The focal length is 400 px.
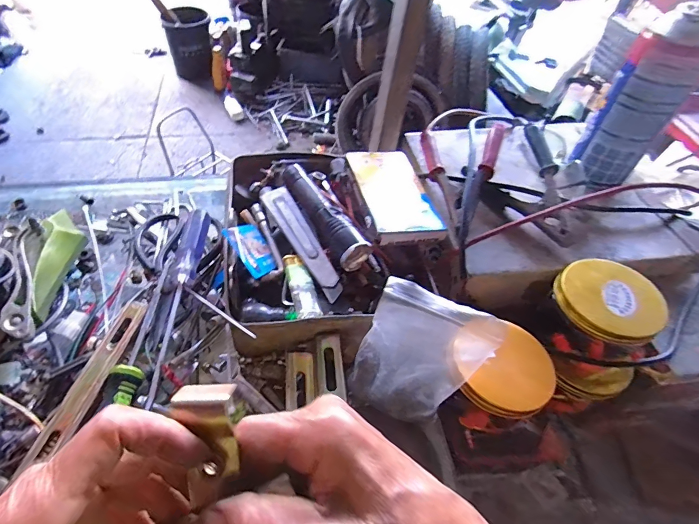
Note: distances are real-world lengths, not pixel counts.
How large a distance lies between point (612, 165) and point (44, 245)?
609mm

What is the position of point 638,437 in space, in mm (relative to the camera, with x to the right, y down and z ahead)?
(329, 203, 498)

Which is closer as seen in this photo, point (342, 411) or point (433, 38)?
point (342, 411)

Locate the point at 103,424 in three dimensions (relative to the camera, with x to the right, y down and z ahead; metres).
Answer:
(-0.098, 0.065, 0.148)

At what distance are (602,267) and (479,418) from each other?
177 mm

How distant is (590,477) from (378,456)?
0.42m

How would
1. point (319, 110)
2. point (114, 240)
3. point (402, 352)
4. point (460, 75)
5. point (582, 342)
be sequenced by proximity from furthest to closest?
1. point (319, 110)
2. point (460, 75)
3. point (114, 240)
4. point (582, 342)
5. point (402, 352)

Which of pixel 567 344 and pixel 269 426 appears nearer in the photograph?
pixel 269 426

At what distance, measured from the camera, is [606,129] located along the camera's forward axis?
45.4cm

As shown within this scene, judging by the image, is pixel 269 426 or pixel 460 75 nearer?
pixel 269 426

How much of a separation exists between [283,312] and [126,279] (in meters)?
0.19

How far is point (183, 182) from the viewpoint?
1.704 ft

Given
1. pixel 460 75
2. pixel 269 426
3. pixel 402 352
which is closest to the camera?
pixel 269 426

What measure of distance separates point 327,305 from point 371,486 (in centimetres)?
21.6

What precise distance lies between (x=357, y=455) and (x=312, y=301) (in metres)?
0.20

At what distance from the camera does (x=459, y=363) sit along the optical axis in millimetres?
332

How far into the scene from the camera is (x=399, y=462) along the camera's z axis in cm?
18.0

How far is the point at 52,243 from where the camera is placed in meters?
0.38

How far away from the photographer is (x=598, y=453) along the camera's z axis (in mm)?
492

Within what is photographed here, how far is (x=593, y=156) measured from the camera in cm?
47.4

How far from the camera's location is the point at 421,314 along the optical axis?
12.93 inches

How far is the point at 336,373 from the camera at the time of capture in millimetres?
349

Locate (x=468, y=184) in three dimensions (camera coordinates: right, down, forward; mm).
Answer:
(119, -79, 424)
